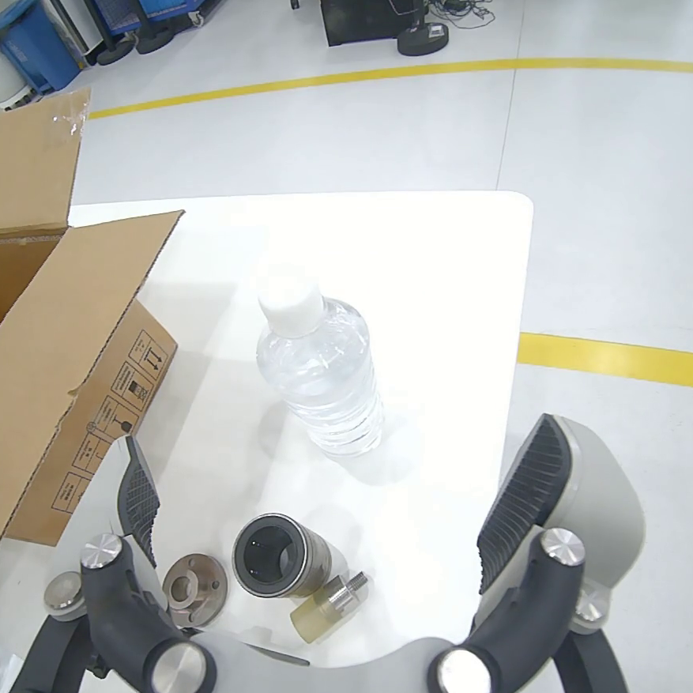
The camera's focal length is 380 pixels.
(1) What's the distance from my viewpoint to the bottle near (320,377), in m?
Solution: Approximately 0.208 meters
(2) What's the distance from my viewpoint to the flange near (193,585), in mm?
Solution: Approximately 287 millimeters
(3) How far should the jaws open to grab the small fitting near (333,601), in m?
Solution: Approximately 0.026 meters
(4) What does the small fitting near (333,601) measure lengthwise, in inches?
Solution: Approximately 2.3 inches
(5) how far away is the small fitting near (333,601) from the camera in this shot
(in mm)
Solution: Approximately 257 millimeters
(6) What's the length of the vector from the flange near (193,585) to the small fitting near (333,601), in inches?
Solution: Approximately 4.3 inches
